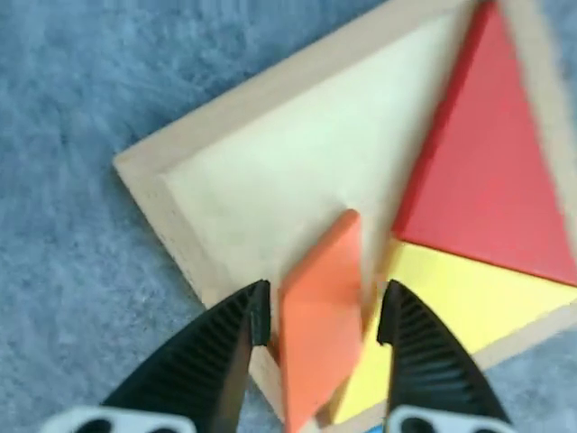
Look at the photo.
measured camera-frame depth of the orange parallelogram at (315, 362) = 5 inches
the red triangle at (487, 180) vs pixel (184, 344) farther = the red triangle at (487, 180)
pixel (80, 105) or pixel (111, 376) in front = pixel (80, 105)
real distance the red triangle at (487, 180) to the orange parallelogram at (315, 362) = 3 inches
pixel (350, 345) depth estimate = 5 inches
